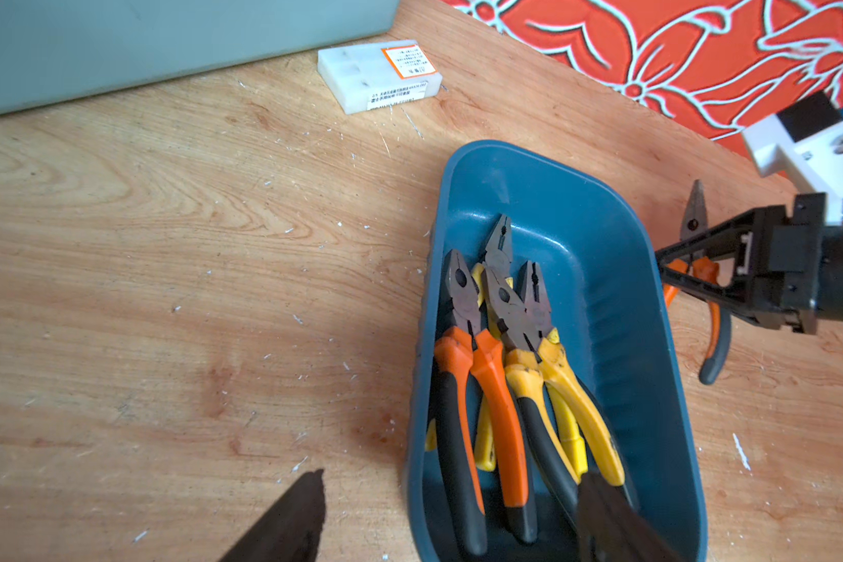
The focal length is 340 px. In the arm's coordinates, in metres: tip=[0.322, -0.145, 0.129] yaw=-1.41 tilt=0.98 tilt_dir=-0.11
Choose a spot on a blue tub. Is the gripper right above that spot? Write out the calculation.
Blue tub: pixel (579, 230)
Going straight down, the gripper lands at: (397, 483)
Offset right in the image ≈ 0.150 m
Offset up in the image ≈ 0.172 m
Image right, in the arm's axes = (cos(yaw), sin(yaw)) = (cos(-1.41), sin(-1.41)) = (0.160, -0.987)
Image up, in the arm's axes = (-sin(yaw), cos(yaw)) = (0.987, 0.160)
Move = offset right × image right + offset up × image up = 0.150 × (0.160, -0.987) + 0.172 × (0.987, 0.160) = (0.194, -0.121) m
New position = tip + move = (0.322, -0.145) + (0.194, -0.121) = (0.516, -0.266) m
Distance to move = √(0.194² + (-0.121)²) = 0.229 m
Lined up (within 0.02 m)? 0.229 ≥ 0.02, so no
